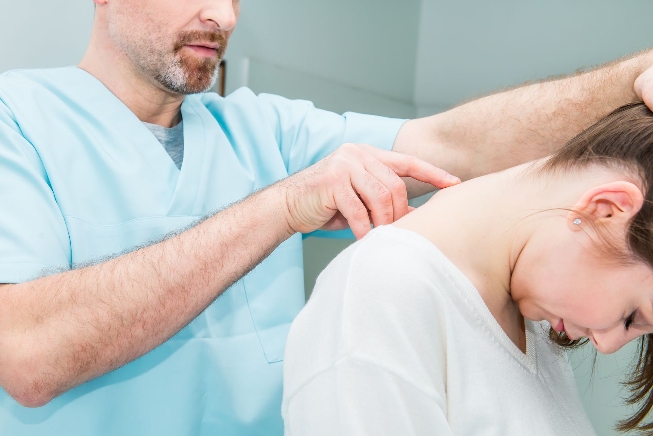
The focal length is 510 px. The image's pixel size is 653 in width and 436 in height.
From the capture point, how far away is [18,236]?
619 millimetres

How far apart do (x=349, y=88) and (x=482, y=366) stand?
1312 mm

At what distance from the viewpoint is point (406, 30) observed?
1.95 metres

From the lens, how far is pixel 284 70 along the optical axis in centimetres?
141

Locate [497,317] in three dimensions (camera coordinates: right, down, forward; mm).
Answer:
(198, 115, 584)

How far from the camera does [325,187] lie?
2.24 ft

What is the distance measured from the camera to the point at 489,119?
0.79m

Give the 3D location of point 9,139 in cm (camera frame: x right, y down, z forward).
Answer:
(-42, -10, 67)

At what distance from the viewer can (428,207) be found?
0.58m

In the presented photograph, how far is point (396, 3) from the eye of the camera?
1.86 m

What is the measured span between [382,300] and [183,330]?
0.39 meters

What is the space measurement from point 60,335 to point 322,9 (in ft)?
4.07

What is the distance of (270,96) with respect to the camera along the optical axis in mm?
993

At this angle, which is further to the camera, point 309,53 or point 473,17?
point 473,17

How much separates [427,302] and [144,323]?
355mm

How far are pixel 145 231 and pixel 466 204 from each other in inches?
18.8

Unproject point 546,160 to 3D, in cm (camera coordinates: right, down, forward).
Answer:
(24, -6, 56)

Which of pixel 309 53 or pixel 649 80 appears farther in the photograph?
pixel 309 53

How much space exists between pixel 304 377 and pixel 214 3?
0.64 meters

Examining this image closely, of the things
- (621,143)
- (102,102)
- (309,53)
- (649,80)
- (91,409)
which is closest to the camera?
(621,143)

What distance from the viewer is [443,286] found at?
0.52 metres

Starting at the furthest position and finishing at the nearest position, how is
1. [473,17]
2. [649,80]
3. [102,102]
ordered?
1. [473,17]
2. [102,102]
3. [649,80]

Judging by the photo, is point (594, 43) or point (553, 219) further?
point (594, 43)
